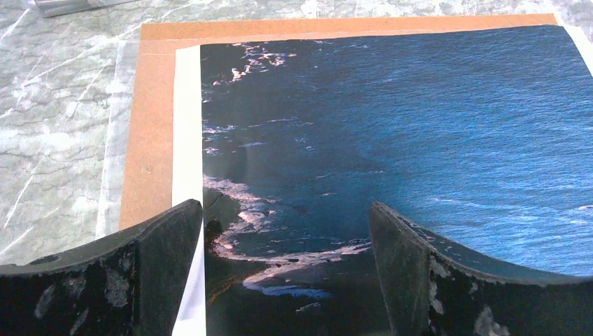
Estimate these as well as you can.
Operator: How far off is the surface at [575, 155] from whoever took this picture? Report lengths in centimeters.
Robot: 18.9 centimeters
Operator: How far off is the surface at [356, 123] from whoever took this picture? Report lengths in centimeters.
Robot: 19.1 centimeters
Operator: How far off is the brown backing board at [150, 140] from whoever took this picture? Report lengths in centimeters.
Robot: 18.5 centimeters
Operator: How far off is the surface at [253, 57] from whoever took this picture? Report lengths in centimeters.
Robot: 20.4 centimeters
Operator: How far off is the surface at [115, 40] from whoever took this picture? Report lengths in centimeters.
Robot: 21.0 centimeters
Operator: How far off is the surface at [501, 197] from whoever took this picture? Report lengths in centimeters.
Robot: 17.8 centimeters
